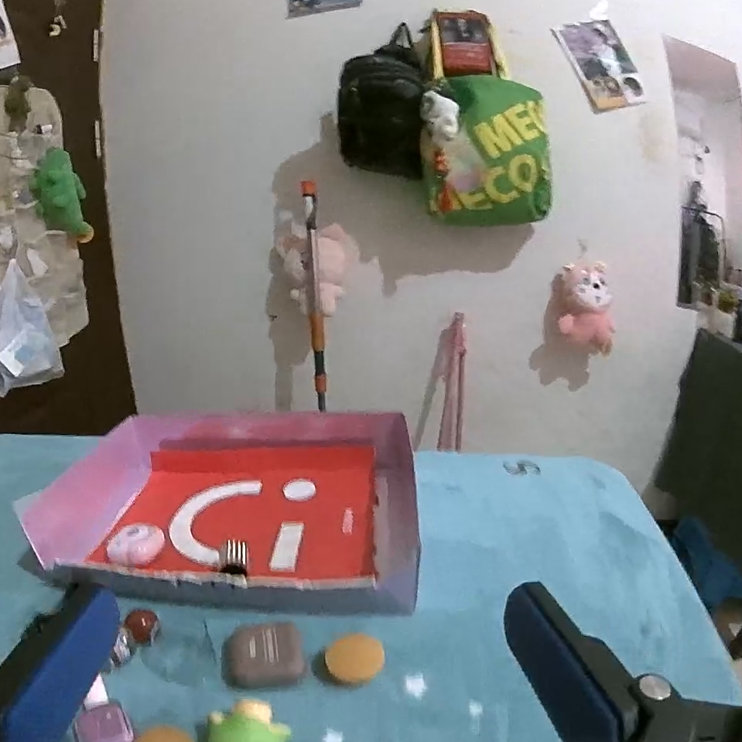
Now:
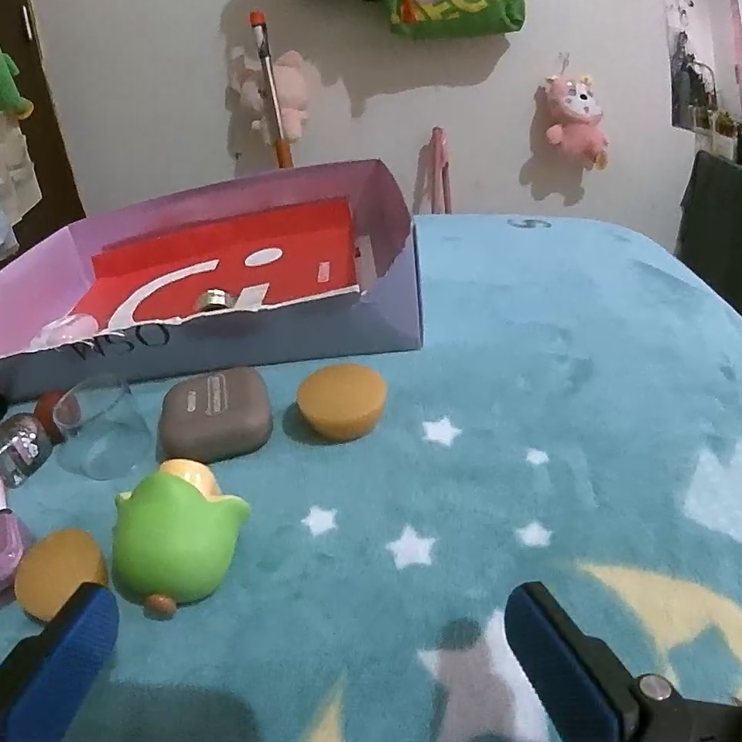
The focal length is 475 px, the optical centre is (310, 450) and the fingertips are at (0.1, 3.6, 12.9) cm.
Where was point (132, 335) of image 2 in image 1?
[207, 583]
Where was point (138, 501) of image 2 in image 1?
[227, 727]
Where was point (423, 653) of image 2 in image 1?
out of view
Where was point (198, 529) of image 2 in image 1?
out of view
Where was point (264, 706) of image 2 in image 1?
out of view
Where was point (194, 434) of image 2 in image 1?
[255, 674]
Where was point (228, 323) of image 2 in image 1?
[279, 590]
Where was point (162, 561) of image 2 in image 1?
out of view
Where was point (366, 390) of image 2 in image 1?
[372, 657]
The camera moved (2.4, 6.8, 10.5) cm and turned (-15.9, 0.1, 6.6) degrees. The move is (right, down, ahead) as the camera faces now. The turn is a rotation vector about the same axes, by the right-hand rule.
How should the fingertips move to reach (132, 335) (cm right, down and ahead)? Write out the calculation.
Same point in image 1: (207, 583)
Lens distortion: too large to triangulate
Estimated depth ≈ 22.6 cm
Right of the camera ≈ -9.1 cm
Down from the camera ≈ -5.9 cm
From the fingertips = (right, down, depth) − fingertips = (-9.1, -5.9, 22.6) − (0.1, 3.6, 12.9) = (-9.2, -9.5, 9.7) cm
Between the fingers? no
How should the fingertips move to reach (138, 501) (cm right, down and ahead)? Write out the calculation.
Same point in image 1: (227, 727)
Lens distortion: large, but it has little effect on this depth
Without the rotation = (227, 727) rotated by (15.9, -0.1, -6.6) degrees = (257, 578)
Parallax in x = 257 − 138 = 119 px
Pixels from centre = 257 − 310 = -53 px
Depth = (focal length × move right − pixels from centre × move ahead) / parallax = (475 × 2.4 − (-53) × 10.5) / 119 = (1140 − (-556.5)) / 119 = 1696.5 / 119 = 14.3 cm
Right of the camera ≈ -5.5 cm
Down from the camera ≈ 1.6 cm
From the fingertips = (right, down, depth) − fingertips = (-5.5, 1.6, 14.3) − (0.1, 3.6, 12.9) = (-5.6, -2.0, 1.4) cm
Between the fingers? no
